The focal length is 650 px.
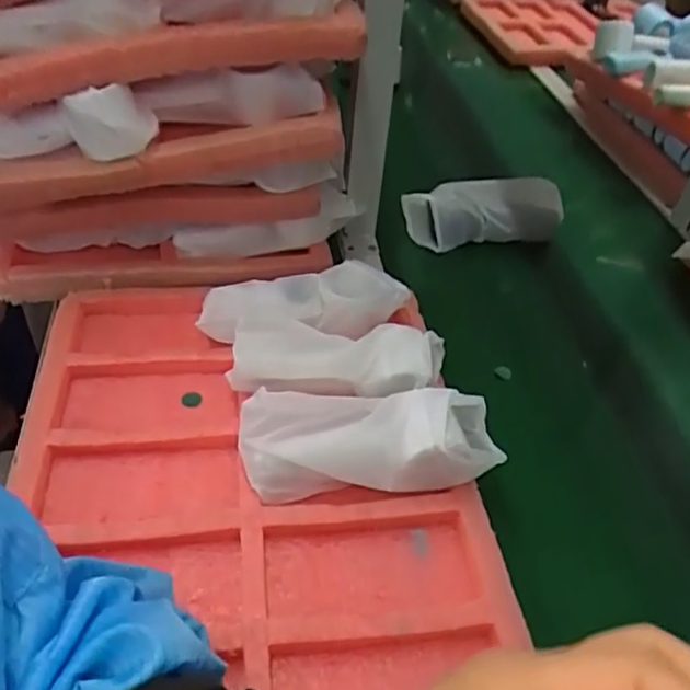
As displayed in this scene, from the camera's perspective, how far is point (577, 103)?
3.679 feet

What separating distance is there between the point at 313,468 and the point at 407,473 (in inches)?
2.66

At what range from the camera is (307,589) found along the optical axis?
1.412 ft

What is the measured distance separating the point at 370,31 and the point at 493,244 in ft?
1.093

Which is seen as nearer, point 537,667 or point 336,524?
point 537,667

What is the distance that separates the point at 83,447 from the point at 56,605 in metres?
0.210

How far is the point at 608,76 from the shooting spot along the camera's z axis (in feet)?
3.238

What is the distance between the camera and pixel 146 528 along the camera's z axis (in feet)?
1.459

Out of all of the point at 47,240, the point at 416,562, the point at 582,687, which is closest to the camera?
the point at 582,687

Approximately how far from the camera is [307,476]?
0.471 metres

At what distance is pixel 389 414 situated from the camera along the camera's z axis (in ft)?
1.579

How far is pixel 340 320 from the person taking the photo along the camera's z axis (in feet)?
1.891

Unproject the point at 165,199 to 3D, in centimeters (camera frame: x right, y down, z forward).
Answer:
(-16.8, -13.6, 61.2)

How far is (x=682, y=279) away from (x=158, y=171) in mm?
610

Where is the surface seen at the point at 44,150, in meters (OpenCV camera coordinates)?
(-0.249, -0.161, 0.540)

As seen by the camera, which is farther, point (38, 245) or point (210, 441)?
point (38, 245)

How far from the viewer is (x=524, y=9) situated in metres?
1.499

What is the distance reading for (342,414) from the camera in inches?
19.01

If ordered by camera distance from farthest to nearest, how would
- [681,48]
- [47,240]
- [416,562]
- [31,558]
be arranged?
[681,48] > [47,240] > [416,562] > [31,558]

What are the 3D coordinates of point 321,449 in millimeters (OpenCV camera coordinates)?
(-17, 75, 470)

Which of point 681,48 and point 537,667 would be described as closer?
point 537,667

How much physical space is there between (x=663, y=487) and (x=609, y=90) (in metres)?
0.628

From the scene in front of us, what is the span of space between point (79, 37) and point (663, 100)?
0.732m
